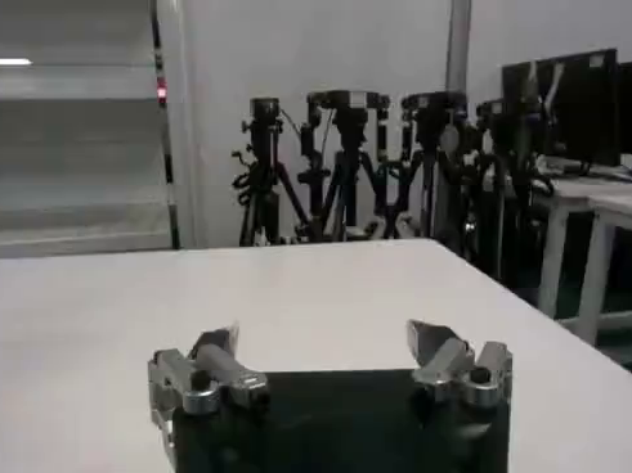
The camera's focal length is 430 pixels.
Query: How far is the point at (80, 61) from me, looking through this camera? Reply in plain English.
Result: That's 1.31 m.
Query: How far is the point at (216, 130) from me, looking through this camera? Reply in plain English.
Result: That's 1.59 m.
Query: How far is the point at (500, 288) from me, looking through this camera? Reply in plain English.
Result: That's 0.54 m.
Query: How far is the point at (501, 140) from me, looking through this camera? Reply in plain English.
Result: That's 1.41 m.
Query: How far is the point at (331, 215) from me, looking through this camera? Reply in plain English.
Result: That's 1.34 m.
